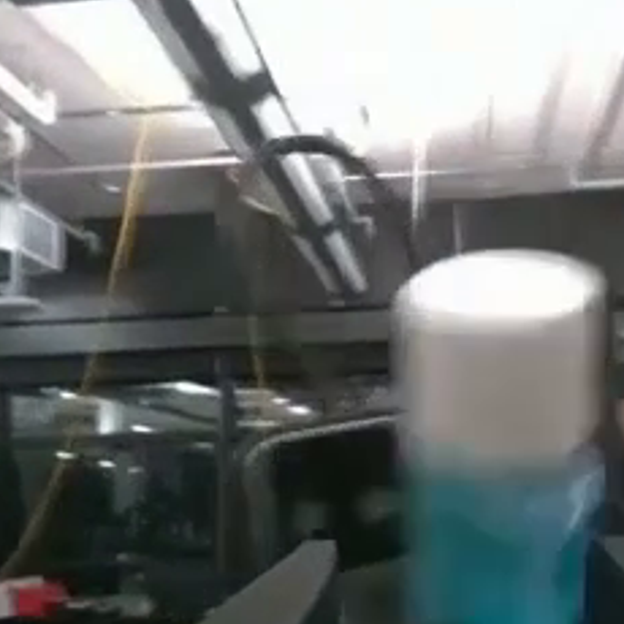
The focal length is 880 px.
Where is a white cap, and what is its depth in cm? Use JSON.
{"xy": [500, 310], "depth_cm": 9.6}
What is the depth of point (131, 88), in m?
3.758
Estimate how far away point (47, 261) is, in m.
4.873
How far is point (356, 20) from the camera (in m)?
3.093
